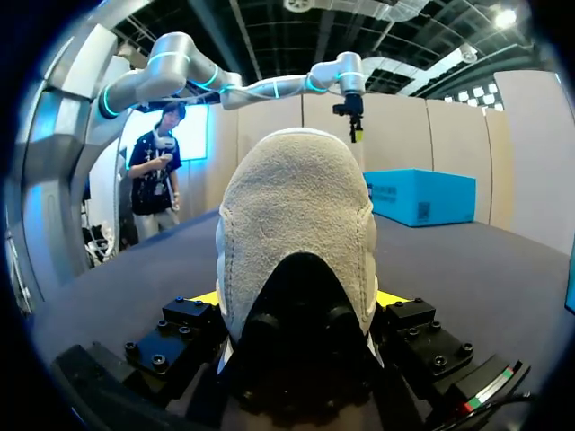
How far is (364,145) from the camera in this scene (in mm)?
1773

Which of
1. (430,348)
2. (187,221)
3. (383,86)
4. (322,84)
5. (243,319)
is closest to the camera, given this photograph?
(430,348)

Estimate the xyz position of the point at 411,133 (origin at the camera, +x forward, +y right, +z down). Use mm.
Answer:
(1590, 1181, -924)

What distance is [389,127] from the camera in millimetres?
1642

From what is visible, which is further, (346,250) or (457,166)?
(457,166)

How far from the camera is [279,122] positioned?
1638 millimetres

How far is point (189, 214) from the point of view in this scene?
1861 millimetres

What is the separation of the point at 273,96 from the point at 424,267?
0.774 meters

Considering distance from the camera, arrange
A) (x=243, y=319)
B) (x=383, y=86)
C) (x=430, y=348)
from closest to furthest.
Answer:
1. (x=430, y=348)
2. (x=243, y=319)
3. (x=383, y=86)

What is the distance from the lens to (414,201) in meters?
0.394

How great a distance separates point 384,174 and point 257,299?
0.564m

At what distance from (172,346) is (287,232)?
0.218 ft

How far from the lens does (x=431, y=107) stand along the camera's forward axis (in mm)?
1425

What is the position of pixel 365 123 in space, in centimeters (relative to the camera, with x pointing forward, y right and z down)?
(171.2, 68.2, -102.0)

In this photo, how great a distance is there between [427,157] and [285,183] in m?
2.140

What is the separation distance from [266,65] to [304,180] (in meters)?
5.749

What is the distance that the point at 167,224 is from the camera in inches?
48.92

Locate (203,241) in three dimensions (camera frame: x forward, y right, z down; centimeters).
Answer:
(33.7, -19.0, 4.2)

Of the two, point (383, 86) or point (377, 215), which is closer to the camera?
point (377, 215)

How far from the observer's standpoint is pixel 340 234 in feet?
0.256

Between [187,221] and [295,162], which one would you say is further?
[187,221]

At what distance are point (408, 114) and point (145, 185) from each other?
8.246 feet

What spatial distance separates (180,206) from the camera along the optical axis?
70.76 inches
